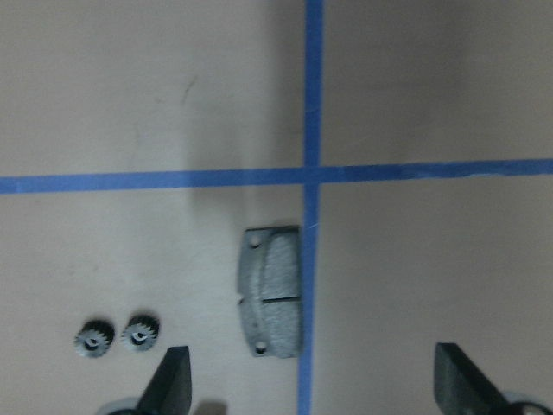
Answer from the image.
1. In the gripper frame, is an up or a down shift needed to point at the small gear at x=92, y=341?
It's down.
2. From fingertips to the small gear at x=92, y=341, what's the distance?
Estimated at 16.8 cm.
